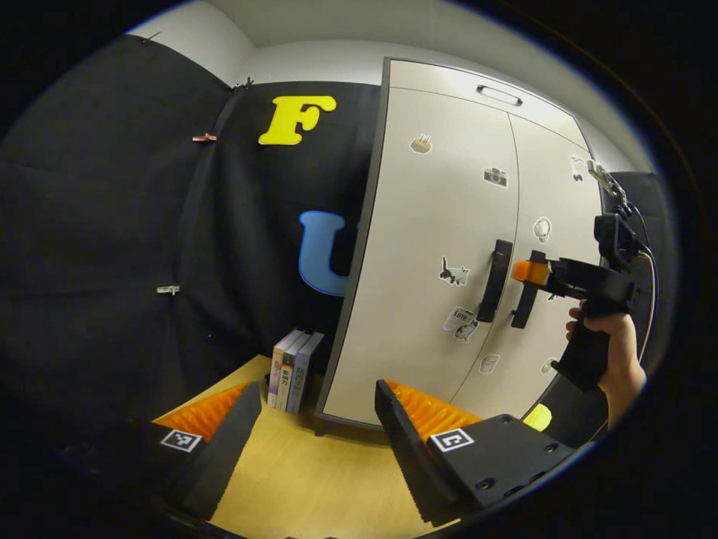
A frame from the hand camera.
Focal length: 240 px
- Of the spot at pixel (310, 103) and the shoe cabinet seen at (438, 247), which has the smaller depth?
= shoe cabinet seen at (438, 247)
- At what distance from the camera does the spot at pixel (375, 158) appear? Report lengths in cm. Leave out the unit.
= 39.3
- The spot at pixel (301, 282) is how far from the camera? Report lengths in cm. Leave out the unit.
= 86.3
